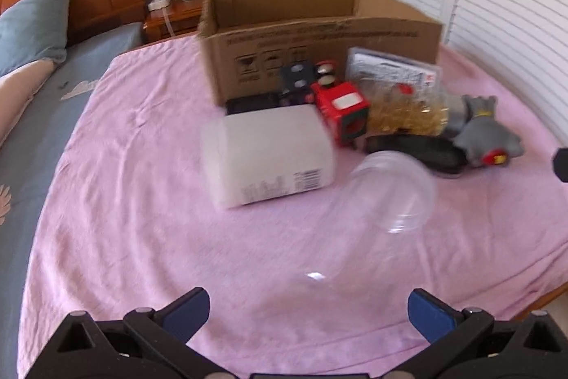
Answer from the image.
Camera distance of the pink cloth near (150, 210)?
1: 20.7 centimetres
2: 13.0 centimetres
1

Tell me if the white opaque container near (272, 157) would slide into a 6 centimetres opening without touching the sides.
1: Yes
2: No
2

Give an estimate of the distance between the white opaque container near (272, 157) and the pink cloth near (150, 210).
1: 6.7 centimetres
2: 4.3 centimetres
3: 10.4 centimetres
4: 2.8 centimetres
3

In this image, which is closer: the cardboard box near (321, 32) or the white opaque container near (272, 157)?
1: the cardboard box
2: the white opaque container
2

